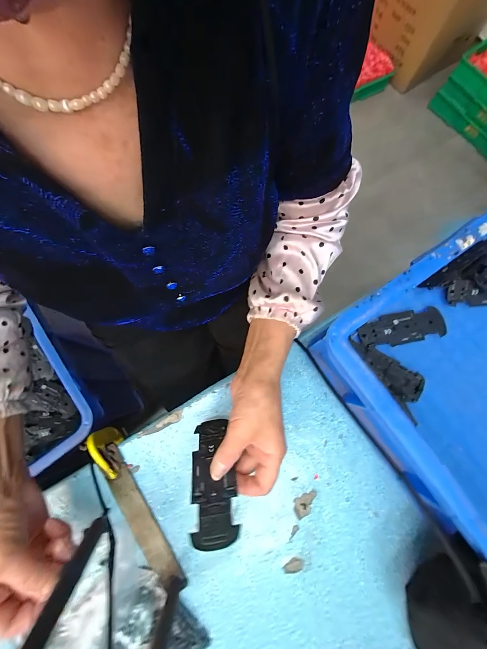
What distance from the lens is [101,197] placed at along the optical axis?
0.170 m

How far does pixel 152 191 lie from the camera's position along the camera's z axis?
17.6cm

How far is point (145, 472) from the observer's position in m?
0.331

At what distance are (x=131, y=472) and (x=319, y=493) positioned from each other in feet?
0.799

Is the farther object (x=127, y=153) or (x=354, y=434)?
(x=354, y=434)

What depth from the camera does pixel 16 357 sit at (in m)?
0.312

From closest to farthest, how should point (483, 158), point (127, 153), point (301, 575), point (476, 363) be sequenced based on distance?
1. point (127, 153)
2. point (301, 575)
3. point (476, 363)
4. point (483, 158)

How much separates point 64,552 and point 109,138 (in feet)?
1.136

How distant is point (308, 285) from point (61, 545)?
1.190 feet

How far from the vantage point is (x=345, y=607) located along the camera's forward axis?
12.34 inches

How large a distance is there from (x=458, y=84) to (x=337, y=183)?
1.794m

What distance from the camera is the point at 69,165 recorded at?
153 mm

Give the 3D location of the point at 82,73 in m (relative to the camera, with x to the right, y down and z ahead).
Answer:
(-0.077, -0.121, 0.125)

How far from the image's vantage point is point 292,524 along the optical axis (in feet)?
1.070

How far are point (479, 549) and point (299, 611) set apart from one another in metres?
0.216

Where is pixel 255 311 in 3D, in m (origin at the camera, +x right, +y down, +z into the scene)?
(0.015, -0.016, 0.318)

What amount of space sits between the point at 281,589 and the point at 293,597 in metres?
0.017

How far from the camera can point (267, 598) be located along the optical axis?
0.309 m

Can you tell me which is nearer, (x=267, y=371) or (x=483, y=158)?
(x=267, y=371)

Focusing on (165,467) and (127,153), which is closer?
(127,153)

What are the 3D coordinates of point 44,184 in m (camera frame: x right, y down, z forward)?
(-0.117, -0.083, 0.153)

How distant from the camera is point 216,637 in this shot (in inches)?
11.80

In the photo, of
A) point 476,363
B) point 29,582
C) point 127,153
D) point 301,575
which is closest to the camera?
point 127,153
